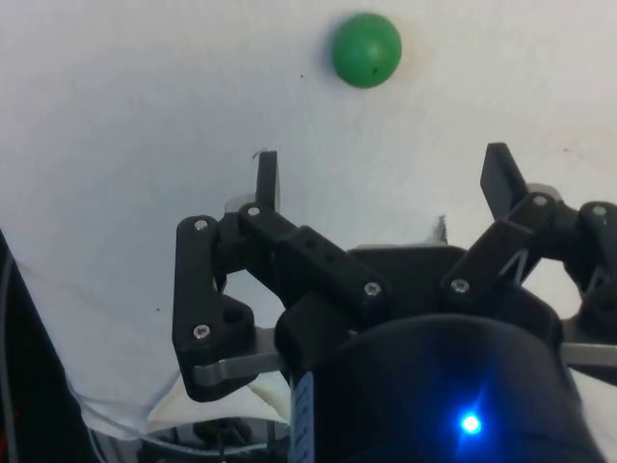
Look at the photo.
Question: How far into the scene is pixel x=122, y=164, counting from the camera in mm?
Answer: 459

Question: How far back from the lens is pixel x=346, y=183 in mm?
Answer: 460

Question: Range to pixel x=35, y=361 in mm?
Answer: 637

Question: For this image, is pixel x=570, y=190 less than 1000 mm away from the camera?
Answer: Yes

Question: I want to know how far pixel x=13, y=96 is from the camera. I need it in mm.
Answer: 424

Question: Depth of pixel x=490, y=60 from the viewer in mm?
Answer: 389

